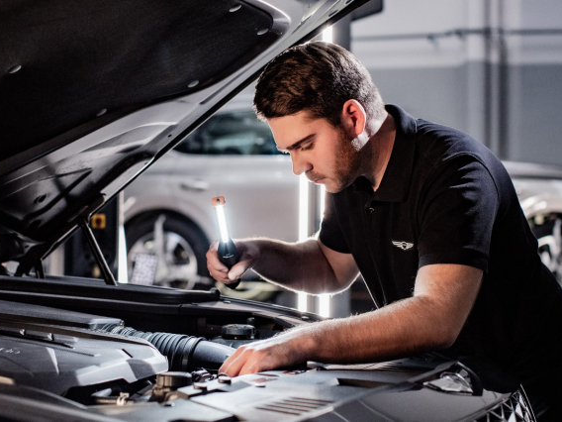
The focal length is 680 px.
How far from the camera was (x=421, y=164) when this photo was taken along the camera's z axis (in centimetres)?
131

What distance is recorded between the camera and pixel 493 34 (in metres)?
6.32

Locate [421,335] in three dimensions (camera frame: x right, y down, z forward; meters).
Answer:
(0.22, 0.19, 1.08)

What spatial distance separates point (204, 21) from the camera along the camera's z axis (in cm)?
119

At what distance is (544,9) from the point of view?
6.28 meters

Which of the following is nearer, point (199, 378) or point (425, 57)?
point (199, 378)

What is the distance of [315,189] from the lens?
2.42 metres

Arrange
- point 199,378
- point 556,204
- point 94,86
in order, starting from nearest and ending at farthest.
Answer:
1. point 199,378
2. point 94,86
3. point 556,204

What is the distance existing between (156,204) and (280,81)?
335cm

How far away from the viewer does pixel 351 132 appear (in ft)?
4.29

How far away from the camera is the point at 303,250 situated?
67.2 inches

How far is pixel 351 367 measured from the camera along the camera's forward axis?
1.13 meters

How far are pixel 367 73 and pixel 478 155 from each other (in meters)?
0.27

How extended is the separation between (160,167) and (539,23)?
153 inches

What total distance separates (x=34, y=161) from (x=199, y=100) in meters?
0.39

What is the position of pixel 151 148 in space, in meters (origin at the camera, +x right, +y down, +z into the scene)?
(-0.32, -0.16, 1.68)

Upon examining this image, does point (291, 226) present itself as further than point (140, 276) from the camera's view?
Yes

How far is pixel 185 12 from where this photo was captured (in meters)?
1.14

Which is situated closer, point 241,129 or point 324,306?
point 324,306

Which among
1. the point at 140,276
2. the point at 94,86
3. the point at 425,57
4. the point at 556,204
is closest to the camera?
the point at 94,86

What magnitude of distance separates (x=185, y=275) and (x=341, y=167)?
3.23 meters

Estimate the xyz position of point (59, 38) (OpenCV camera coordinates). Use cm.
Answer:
(-37, -29, 111)

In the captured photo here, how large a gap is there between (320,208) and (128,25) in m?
1.39
